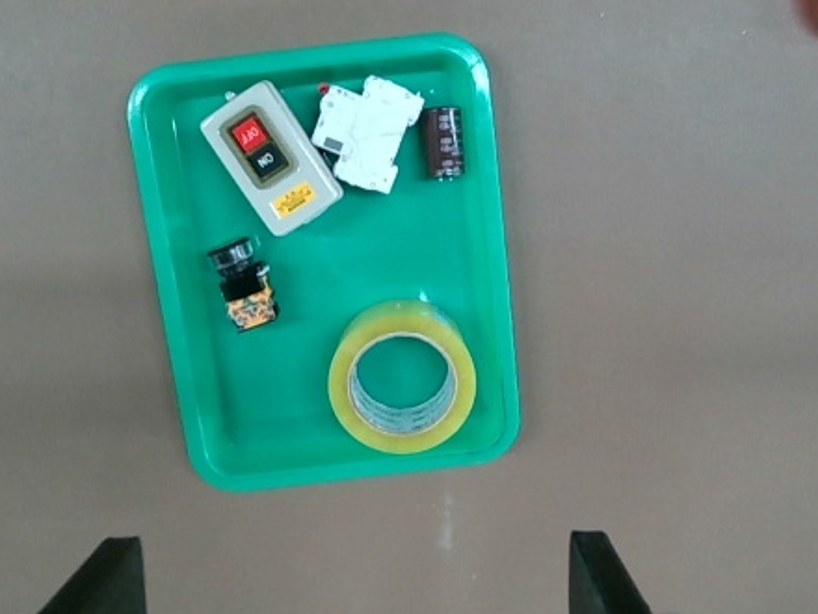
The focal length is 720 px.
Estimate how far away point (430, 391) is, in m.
0.593
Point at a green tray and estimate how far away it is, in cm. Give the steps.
Position in the image: (261, 425)
Edge pixels: (302, 48), (353, 477)
Apparent size = √((353 - 302)² + (477 - 48)²) = 432 px
True size ≈ 33.2 cm
Depth = focal length × true size / apparent size = 720 × 33.2 / 432 = 55.3 cm
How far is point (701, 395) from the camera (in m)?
0.602
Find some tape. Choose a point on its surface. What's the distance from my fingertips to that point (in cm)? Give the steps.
Where the fingertips would meet: at (360, 548), depth ≈ 16.4 cm
Tape: at (396, 430), depth ≈ 55.1 cm
Ahead = object depth - fingertip depth = 55.1 - 16.4 = 38.7 cm
Right of the fingertips ≈ 0.3 cm
Down from the fingertips ≈ 5.6 cm
Distance = √(ahead² + right² + down²) = √(38.7² + 0.3² + 5.6²) = 39.1 cm
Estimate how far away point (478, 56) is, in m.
0.515
